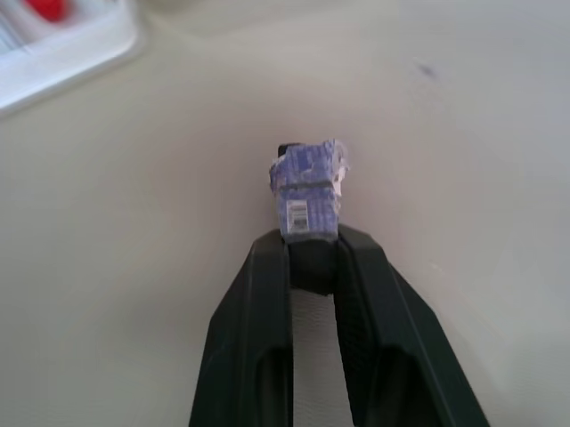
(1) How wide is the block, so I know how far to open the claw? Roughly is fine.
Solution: 18 millimetres
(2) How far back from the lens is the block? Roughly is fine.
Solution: 91 millimetres
